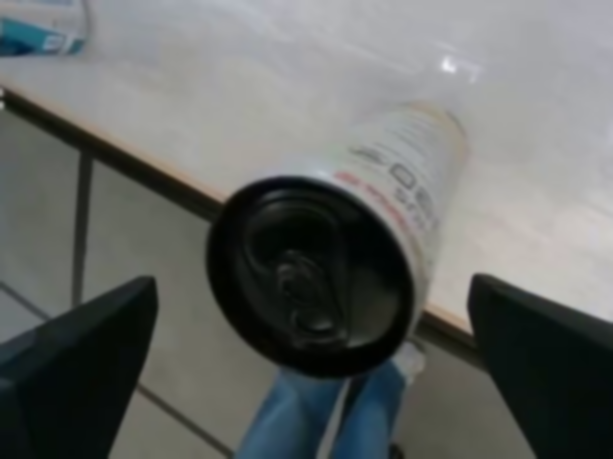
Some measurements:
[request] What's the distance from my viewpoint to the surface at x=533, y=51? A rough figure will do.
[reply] 8 in
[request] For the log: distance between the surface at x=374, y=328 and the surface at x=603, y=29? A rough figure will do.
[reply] 7 in
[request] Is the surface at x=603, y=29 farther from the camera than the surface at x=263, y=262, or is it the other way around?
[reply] The surface at x=603, y=29
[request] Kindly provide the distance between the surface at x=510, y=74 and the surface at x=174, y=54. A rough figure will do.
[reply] 8 in
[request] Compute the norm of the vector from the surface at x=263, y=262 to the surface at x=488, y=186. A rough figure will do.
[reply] 6 in
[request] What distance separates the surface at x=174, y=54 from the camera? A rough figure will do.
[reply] 10 in
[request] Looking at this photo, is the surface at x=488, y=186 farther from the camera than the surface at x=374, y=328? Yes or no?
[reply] Yes
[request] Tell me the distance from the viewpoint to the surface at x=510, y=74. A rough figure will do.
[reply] 8 in
